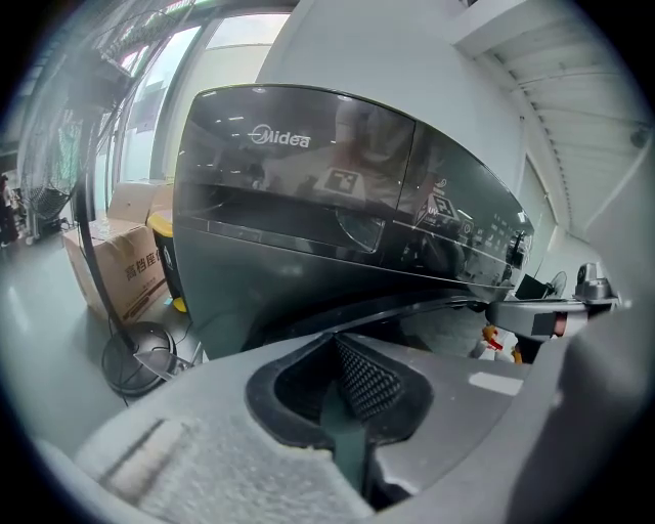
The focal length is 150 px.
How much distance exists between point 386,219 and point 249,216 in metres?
0.112

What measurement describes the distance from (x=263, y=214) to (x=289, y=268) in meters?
0.051

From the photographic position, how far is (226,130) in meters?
0.088

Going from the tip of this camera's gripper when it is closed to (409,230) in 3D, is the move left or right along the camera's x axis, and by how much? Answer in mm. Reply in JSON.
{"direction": "right", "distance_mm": 63}

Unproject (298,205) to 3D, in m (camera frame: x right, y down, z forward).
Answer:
(-0.024, -0.042, 0.114)

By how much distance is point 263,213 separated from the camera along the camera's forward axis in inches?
4.53

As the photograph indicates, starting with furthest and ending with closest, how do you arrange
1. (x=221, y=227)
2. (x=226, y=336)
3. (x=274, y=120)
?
(x=226, y=336), (x=221, y=227), (x=274, y=120)

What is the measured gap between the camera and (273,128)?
9.1cm

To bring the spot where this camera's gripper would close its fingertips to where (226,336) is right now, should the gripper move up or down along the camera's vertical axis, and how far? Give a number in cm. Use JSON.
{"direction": "down", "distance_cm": 5.0}

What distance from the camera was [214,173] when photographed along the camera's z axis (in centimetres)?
10.0

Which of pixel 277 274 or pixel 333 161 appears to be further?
pixel 277 274

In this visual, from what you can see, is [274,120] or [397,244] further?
[397,244]

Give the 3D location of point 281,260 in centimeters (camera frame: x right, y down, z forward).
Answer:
(-4.1, 0.1, 13.2)

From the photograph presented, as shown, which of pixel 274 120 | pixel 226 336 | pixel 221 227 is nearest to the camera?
pixel 274 120

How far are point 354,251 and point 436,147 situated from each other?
117 mm

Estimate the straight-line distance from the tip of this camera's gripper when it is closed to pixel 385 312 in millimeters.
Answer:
44

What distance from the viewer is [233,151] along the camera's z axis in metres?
0.095

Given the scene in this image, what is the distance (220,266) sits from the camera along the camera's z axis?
13.2 cm

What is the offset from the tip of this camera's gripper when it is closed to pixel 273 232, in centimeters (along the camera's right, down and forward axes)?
(-5.3, -7.5, 1.1)

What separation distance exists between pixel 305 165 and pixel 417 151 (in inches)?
3.56

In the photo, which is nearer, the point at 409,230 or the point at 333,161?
the point at 333,161

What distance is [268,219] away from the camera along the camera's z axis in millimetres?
117

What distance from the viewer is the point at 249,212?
114mm

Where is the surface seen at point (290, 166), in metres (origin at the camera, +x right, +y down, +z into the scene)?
(-0.029, -0.069, 0.102)

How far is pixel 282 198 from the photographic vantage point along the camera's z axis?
0.111 m

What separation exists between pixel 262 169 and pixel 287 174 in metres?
0.020

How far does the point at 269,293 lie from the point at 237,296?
0.038m
